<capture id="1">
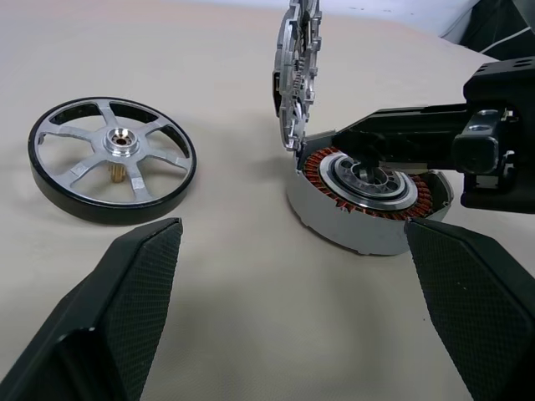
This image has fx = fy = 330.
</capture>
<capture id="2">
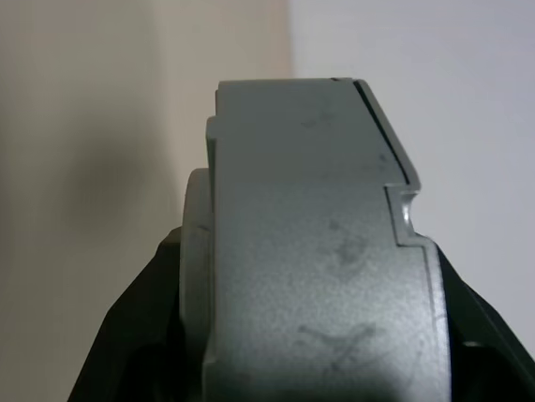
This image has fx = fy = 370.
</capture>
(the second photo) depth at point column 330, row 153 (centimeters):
6.6
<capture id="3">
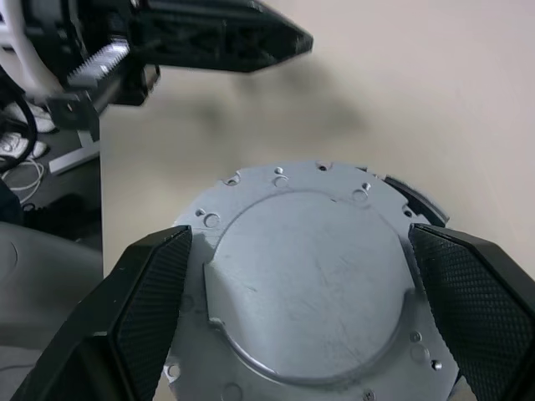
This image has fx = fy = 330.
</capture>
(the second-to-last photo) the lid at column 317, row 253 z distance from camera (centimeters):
5.7
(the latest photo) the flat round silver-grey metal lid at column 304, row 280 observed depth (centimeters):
8.8
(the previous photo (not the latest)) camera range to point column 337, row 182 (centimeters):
6.2
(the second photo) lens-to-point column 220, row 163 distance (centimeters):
6.4
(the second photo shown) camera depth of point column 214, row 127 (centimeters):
6.9
